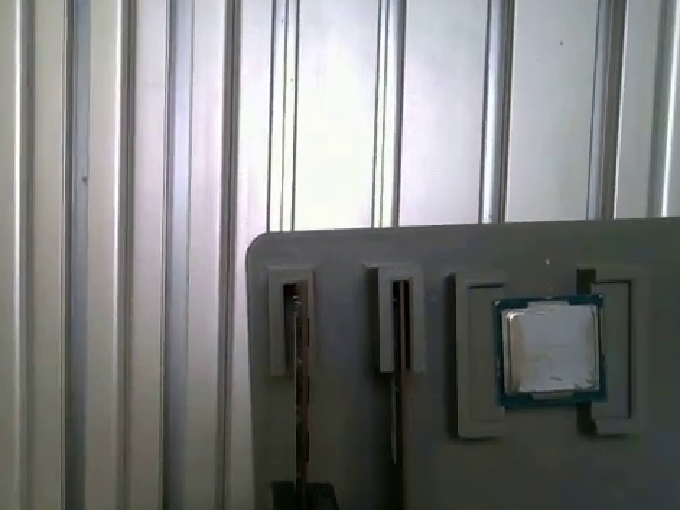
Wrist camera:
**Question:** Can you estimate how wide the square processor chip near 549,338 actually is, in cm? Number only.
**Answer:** 3.4

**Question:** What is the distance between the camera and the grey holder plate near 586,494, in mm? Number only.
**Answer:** 204

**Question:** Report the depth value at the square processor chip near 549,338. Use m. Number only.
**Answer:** 0.191

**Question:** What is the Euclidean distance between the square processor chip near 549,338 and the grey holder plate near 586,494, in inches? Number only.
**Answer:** 2.4

